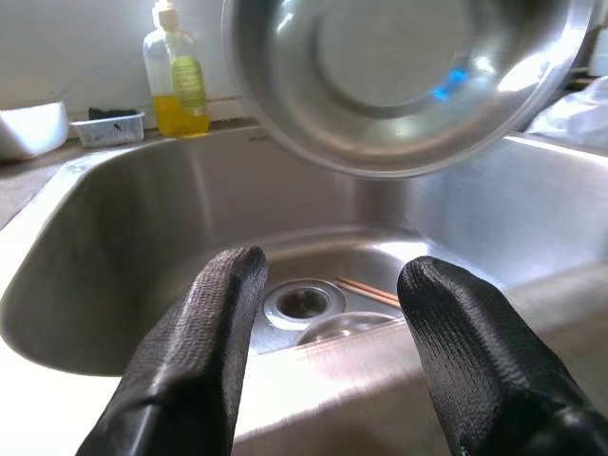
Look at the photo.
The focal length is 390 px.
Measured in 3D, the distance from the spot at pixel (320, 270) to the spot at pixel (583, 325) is 42.9 centimetres.
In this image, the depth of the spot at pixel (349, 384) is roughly 11.9 centimetres.
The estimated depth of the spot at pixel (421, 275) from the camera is 9.3 centimetres.
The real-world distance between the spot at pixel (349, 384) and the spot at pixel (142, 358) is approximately 7.5 centimetres.
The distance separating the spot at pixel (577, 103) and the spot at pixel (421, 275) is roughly 37.6 centimetres.
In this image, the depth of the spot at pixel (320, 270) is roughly 55.6 centimetres.
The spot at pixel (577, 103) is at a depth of 36.4 centimetres.
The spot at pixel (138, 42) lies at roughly 49.6 centimetres from the camera.
